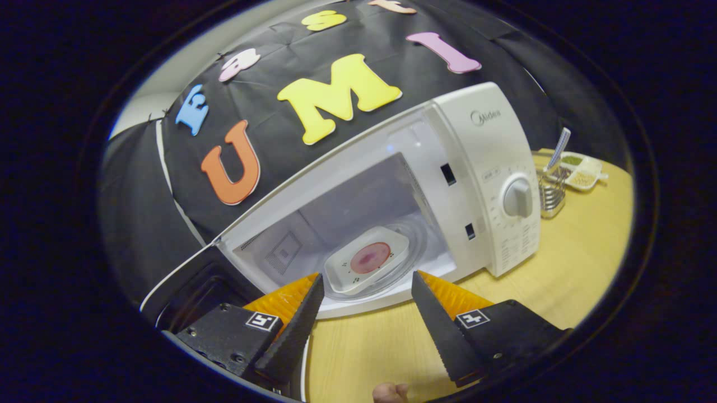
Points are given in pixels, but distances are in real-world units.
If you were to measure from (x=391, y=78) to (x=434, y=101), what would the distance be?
48.5 centimetres

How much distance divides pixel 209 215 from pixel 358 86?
0.801 meters

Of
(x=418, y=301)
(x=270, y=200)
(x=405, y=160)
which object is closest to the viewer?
(x=418, y=301)

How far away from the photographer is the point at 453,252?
182 millimetres

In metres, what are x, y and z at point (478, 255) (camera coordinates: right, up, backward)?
(0.145, -0.070, -0.176)

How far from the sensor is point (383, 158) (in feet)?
0.480

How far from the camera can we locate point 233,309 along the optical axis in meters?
0.062

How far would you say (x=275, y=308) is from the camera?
0.272ft

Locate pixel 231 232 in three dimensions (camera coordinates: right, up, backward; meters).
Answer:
(-0.172, -0.042, -0.194)

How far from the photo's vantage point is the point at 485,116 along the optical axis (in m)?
0.093

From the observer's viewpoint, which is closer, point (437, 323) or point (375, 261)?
point (437, 323)

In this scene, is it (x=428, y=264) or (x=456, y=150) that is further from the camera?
(x=428, y=264)

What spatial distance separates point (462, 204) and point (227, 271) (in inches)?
37.32

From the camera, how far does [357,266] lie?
0.293 metres

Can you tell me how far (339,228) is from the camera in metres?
0.505

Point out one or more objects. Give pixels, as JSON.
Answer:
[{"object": "glass turntable", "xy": [414, 252]}, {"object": "small divided tray", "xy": [580, 170]}, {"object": "wooden table", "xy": [560, 280]}]

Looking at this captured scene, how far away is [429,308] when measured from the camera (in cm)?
9.5

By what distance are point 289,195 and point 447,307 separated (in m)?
0.170
